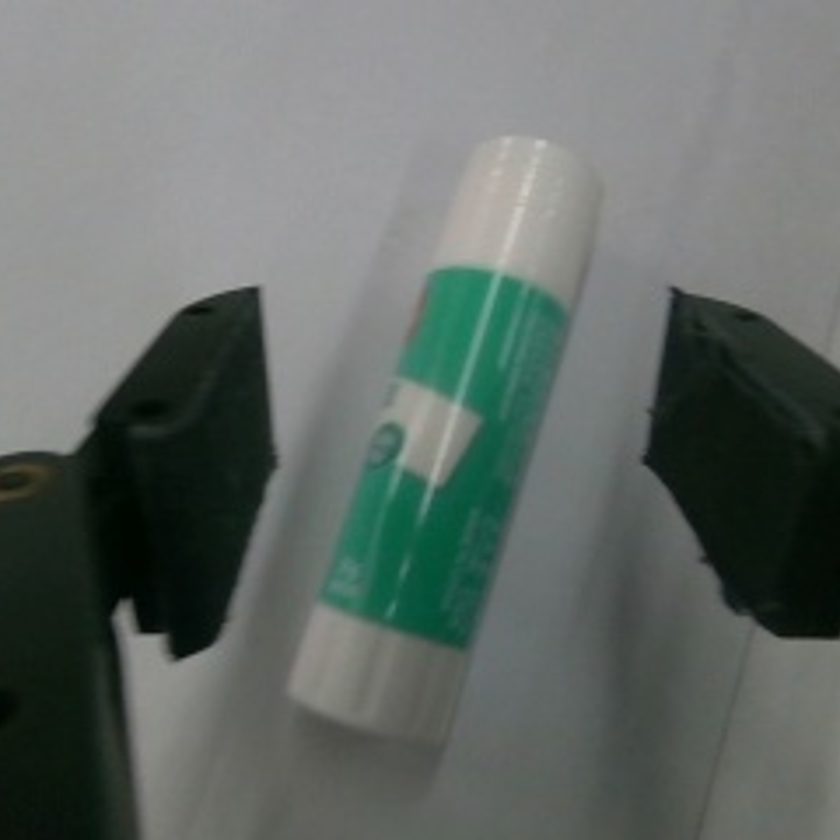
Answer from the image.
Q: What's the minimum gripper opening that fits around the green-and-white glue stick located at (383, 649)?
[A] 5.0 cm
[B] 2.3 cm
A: [B] 2.3 cm
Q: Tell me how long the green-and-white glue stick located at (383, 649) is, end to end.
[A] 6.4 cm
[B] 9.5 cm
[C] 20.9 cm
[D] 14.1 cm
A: [B] 9.5 cm
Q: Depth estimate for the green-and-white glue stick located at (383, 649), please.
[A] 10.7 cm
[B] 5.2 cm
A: [A] 10.7 cm
